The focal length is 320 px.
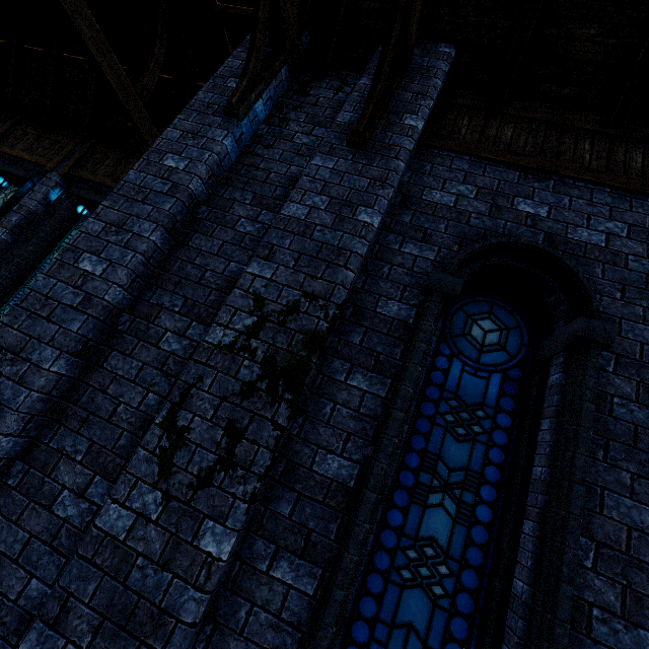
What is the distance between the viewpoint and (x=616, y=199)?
3.46 m

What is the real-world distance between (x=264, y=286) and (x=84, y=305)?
5.53ft

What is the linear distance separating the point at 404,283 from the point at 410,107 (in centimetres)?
224

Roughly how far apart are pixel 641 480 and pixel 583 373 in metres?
0.86

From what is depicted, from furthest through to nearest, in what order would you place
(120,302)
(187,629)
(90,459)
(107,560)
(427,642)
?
(120,302), (90,459), (427,642), (107,560), (187,629)

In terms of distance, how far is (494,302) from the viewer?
3.55 metres

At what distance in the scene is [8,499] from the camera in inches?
104

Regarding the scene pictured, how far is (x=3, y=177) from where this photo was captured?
924 cm

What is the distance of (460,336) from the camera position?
11.2 ft

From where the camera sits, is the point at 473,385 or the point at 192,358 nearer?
the point at 192,358

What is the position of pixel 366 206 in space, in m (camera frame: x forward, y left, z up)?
(3.27, -0.42, 1.19)

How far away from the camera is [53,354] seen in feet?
9.30

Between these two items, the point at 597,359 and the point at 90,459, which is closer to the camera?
the point at 597,359

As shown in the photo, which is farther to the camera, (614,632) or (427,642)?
(427,642)

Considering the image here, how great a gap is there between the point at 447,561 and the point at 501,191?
3.68 m

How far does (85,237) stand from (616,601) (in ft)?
17.4

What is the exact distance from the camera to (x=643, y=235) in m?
3.26

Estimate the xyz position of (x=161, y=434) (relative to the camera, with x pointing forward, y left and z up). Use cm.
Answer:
(250, 125, -85)

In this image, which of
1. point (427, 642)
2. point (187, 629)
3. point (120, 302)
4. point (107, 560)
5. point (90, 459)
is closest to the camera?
point (187, 629)

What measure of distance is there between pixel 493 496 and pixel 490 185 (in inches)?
126

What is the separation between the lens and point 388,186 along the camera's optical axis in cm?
337

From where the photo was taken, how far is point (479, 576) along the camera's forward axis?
2.61m

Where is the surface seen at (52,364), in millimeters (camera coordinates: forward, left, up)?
(2812, 2360, -347)
